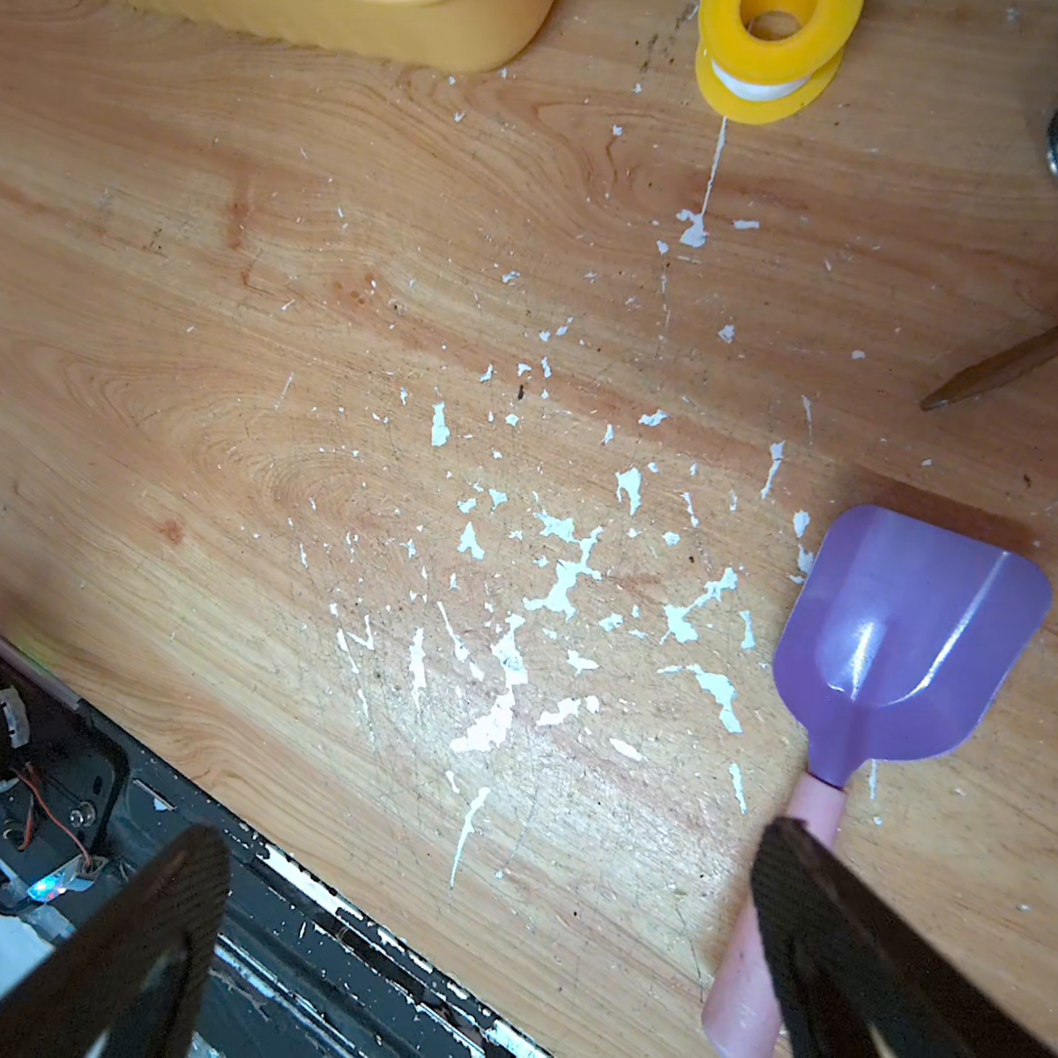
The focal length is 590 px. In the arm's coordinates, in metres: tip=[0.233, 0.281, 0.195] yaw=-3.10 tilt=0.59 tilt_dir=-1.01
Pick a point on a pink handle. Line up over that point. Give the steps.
Pink handle: at (742, 1011)
Spot straight below the gripper: (623, 654)
Gap right in the picture ≈ 0.047 m
Gap up in the picture ≈ -0.117 m
Picture right, in the arm's axes = (cos(yaw), sin(yaw)) = (cos(-3.10), sin(-3.10)) = (-0.999, -0.042)
Picture up, in the arm's axes = (-sin(yaw), cos(yaw)) = (0.042, -0.999)
Move = gap right × picture right + gap up × picture up = 0.047 × (-0.999, -0.042) + (-0.117) × (0.042, -0.999) = (-0.052, 0.115) m
Goal = tip + move = (0.233, 0.281) + (-0.052, 0.115) = (0.181, 0.396) m
Distance to move = √((-0.052)² + 0.115²) = 0.126 m
Lined up before moving (within 0.02 m)? 0.126 ≥ 0.02, so no
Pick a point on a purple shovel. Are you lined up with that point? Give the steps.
Purple shovel: at (919, 611)
Spot straight below the gripper: (623, 654)
Gap right in the picture ≈ 0.111 m
Gap up in the picture ≈ 0.022 m
Picture right, in the arm's axes = (cos(yaw), sin(yaw)) = (cos(-3.10), sin(-3.10)) = (-0.999, -0.042)
Picture up, in the arm's axes = (-sin(yaw), cos(yaw)) = (0.042, -0.999)
Move = gap right × picture right + gap up × picture up = 0.111 × (-0.999, -0.042) + 0.022 × (0.042, -0.999) = (-0.110, -0.027) m
Goal = tip + move = (0.233, 0.281) + (-0.110, -0.027) = (0.123, 0.254) m
Distance to move = √((-0.110)² + (-0.027)²) = 0.113 m
Lined up (within 0.02 m)? 0.113 ≥ 0.02, so no
